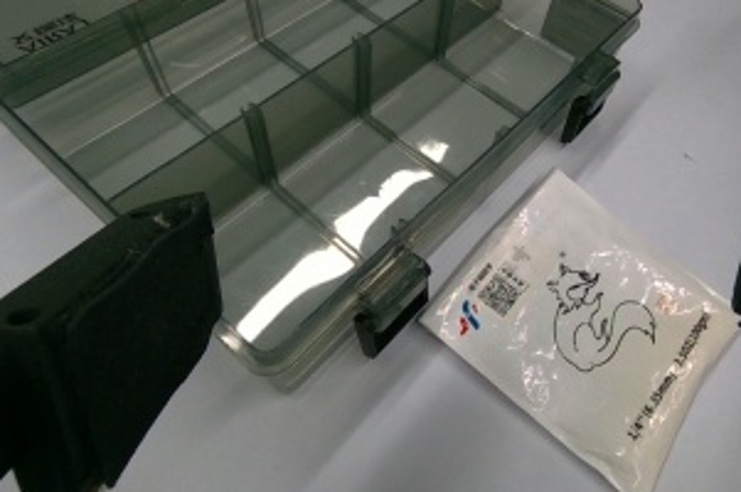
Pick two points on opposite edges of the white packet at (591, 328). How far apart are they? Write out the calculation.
Real span ≈ 8.2 cm
Endpoints: (486, 239), (685, 407)
Span in pixels = sqrt((685 - 486)^2 + (407 - 239)^2) = 260 px
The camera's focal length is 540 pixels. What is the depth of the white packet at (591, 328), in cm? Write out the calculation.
Distance = focal length * real span / span in pixels = 540 * 8.2 / 260 = 17.0 cm
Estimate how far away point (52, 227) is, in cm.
17.8
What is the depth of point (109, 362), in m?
0.06
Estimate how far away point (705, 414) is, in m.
0.17
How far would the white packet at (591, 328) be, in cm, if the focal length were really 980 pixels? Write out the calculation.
Distance = focal length * real span / span in pixels = 980 * 8.2 / 260 = 30.9 cm
